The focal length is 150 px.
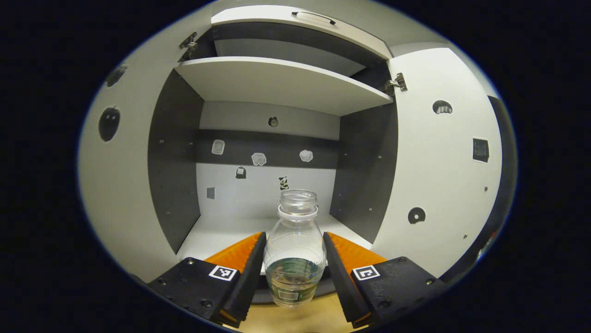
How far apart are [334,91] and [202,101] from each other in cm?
38.4

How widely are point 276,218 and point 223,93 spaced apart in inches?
18.82

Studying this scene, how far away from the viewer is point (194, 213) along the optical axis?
1.158ft

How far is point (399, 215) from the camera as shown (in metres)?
0.241

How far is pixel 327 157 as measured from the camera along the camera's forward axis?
50.5 cm

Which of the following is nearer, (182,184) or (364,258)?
(364,258)

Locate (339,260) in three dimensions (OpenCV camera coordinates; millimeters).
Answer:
(34, 79, 89)

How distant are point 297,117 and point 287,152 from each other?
5.34 inches

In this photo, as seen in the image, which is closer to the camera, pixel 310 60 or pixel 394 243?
pixel 394 243

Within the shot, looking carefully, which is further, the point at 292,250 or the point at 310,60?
the point at 310,60

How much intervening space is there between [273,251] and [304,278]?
0.148 ft

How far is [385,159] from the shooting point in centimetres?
31.0

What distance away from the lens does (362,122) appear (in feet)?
1.291

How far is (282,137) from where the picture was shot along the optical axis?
450 millimetres

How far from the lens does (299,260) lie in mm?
108

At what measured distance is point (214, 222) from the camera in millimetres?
387

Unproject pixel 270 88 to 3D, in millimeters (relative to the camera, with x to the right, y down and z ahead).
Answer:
(-60, -224, 307)

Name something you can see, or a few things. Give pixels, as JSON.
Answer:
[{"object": "clear uncapped bottle", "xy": [295, 254]}]
